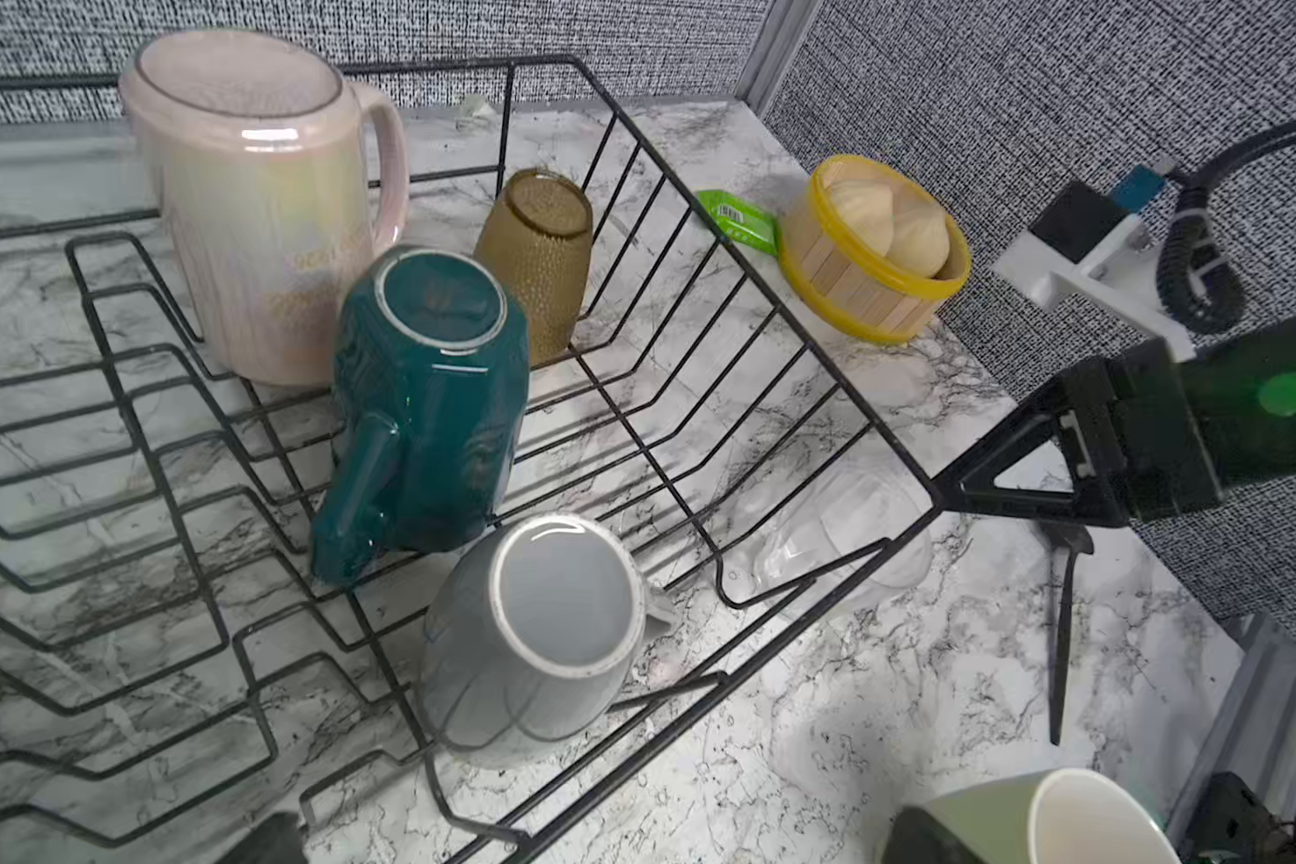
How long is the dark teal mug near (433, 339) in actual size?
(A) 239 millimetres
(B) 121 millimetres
(B)
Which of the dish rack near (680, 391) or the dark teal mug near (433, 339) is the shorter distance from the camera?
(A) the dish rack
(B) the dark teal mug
(B)
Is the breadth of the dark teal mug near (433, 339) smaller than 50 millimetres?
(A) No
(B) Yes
(A)
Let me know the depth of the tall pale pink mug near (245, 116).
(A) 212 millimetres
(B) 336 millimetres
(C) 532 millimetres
(A)
